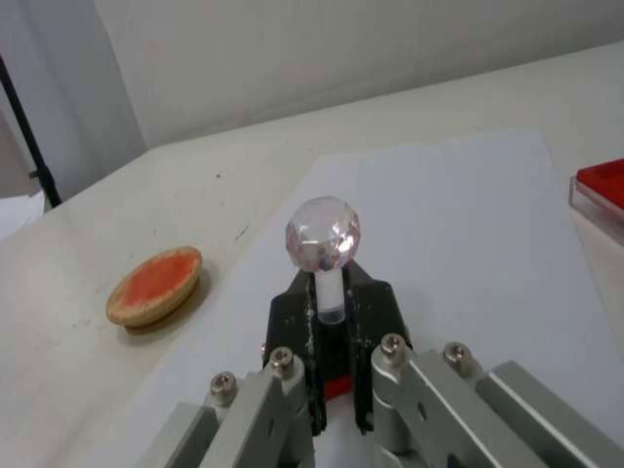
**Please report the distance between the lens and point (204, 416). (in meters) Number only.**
0.077

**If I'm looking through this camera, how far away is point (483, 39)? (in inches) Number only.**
17.8

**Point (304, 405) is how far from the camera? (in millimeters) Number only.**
90

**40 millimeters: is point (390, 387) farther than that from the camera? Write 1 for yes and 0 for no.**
1

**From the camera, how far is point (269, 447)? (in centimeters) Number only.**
7.6

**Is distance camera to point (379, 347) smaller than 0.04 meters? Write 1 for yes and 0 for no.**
0

